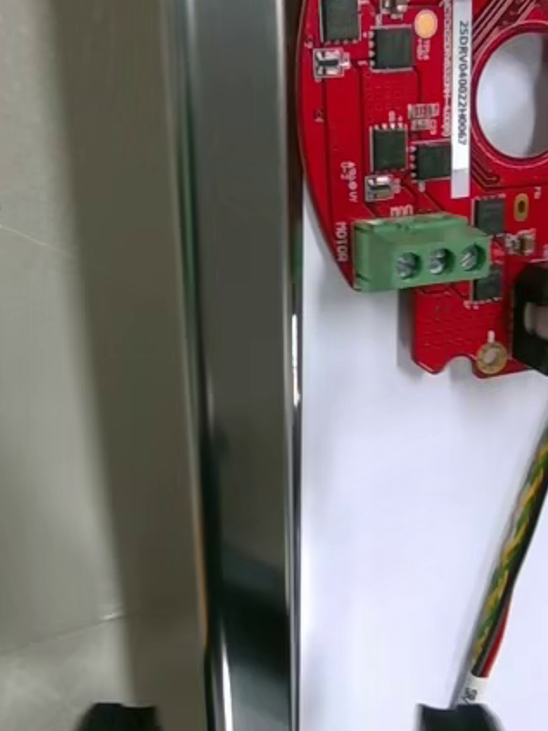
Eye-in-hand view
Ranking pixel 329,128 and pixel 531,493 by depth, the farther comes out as pixel 531,493.
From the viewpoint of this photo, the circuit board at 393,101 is 3.9 inches away.
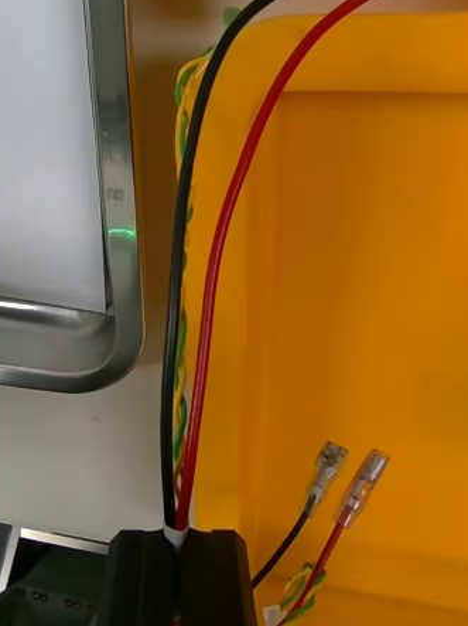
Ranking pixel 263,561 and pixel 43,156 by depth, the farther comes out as pixel 263,561.
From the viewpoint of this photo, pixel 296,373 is 9.4 inches away.
